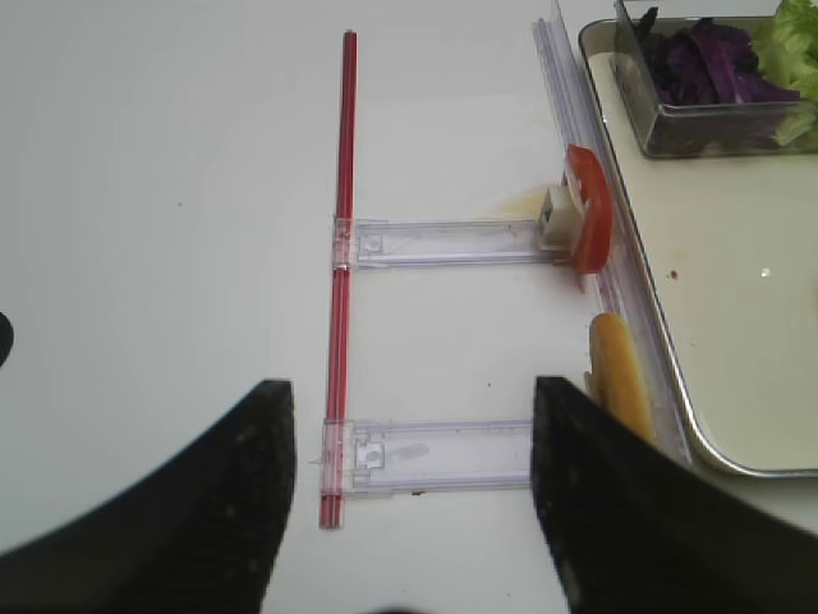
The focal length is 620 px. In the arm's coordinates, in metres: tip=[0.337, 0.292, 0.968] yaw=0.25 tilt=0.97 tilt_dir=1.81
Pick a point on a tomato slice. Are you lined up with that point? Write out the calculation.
Tomato slice: at (588, 224)
Where the gripper would land, going straight down: (402, 590)
Error right in the picture ≈ 0.105 m
Error up in the picture ≈ 0.178 m
Picture right, in the arm's axes = (cos(yaw), sin(yaw)) = (cos(0.25), sin(0.25)) = (0.969, 0.247)
Picture up, in the arm's axes = (-sin(yaw), cos(yaw)) = (-0.247, 0.969)
Move = error right × picture right + error up × picture up = 0.105 × (0.969, 0.247) + 0.178 × (-0.247, 0.969) = (0.058, 0.198) m
Goal = tip + move = (0.337, 0.292) + (0.058, 0.198) = (0.395, 0.490) m
Distance to move = √(0.058² + 0.198²) = 0.206 m
Lined up (within 0.02 m)? 0.206 ≥ 0.02, so no
